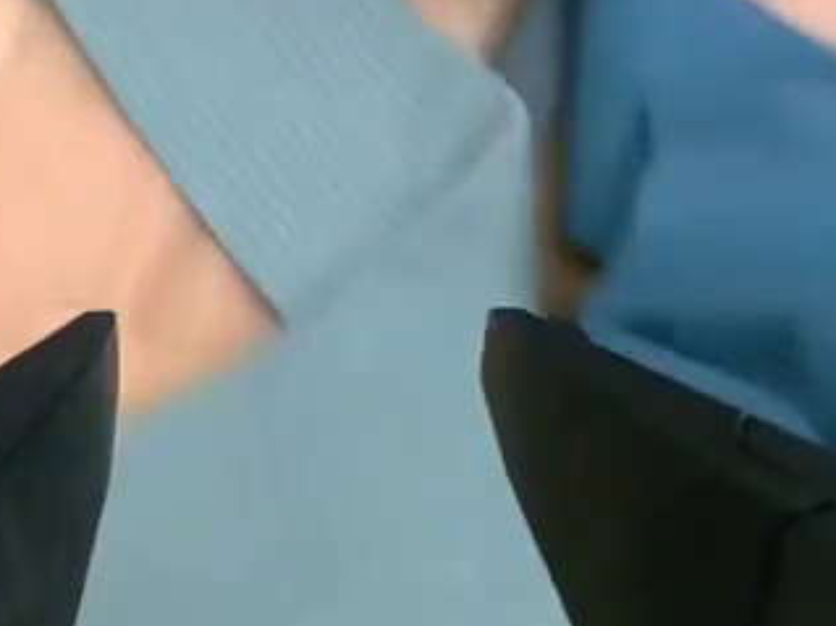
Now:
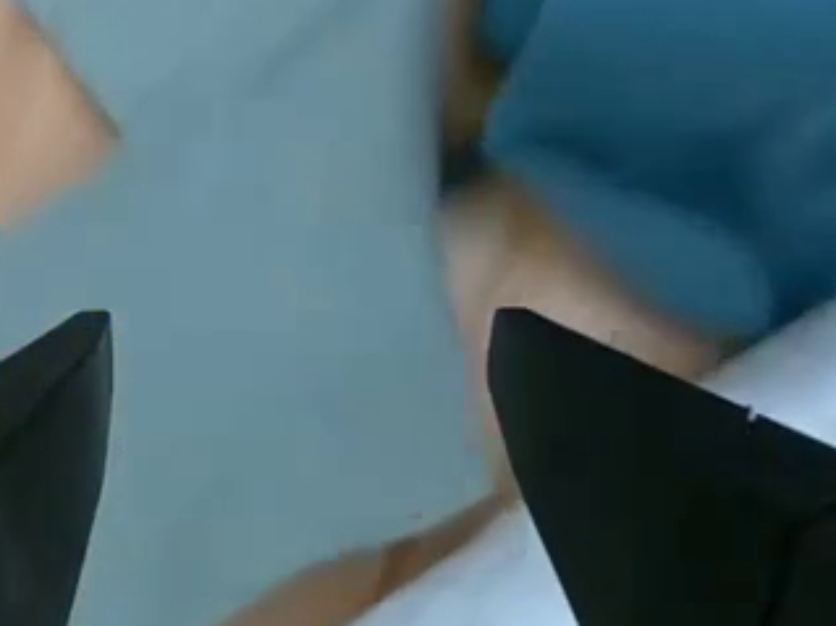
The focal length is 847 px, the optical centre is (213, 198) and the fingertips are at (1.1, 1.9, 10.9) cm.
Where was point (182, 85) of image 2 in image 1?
[330, 278]
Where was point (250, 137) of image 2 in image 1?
[390, 323]
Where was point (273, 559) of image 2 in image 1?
out of view
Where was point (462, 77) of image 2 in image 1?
[556, 274]
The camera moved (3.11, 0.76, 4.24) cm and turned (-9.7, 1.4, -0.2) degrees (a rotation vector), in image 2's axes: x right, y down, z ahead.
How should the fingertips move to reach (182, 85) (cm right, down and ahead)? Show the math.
Match in image 1: (330, 278)
Lens distortion: small
Without the rotation = (330, 278) rotated by (9.7, -1.4, 0.2) degrees = (309, 135)
Parallax in x = 309 − 182 = 127 px
Pixels from centre = 309 − 213 = 96 px
Depth = (focal length × move right − pixels from centre × move ahead) / parallax = (847 × 3.11 − 96 × 4.24) / 127 = (2634.17 − 407.04) / 127 = 2227.13 / 127 = 17.5 cm
Right of the camera = (x − centre x) × depth / focal length = (182 − 213) × 17.5 / 847 = -0.6 cm
Down from the camera = (y − centre y) × depth / focal length = (85 − 198) × 17.5 / 847 = -2.3 cm
From the fingertips = (right, down, depth) − fingertips = (-0.6, -2.3, 17.5) − (1.1, 1.9, 10.9) = (-1.7, -4.2, 6.6) cm
Between the fingers? no
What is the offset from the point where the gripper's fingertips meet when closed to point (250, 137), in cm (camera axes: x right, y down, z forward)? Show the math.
Match in image 1: (390, 323)
Lens distortion: small
Without the rotation = (390, 323) rotated by (9.7, -1.4, 0.2) degrees = (367, 179)
Parallax in x = 367 − 250 = 117 px
Pixels from centre = 367 − 213 = 154 px
Depth = (focal length × move right − pixels from centre × move ahead) / parallax = (847 × 3.11 − 154 × 4.24) / 117 = (2634.17 − 652.96) / 117 = 1981.21 / 117 = 16.9 cm
Right of the camera = (x − centre x) × depth / focal length = (250 − 213) × 16.9 / 847 = 0.7 cm
Down from the camera = (y − centre y) × depth / focal length = (137 − 198) × 16.9 / 847 = -1.2 cm
From the fingertips = (right, down, depth) − fingertips = (0.7, -1.2, 16.9) − (1.1, 1.9, 10.9) = (-0.4, -3.1, 6.0) cm
Between the fingers? no
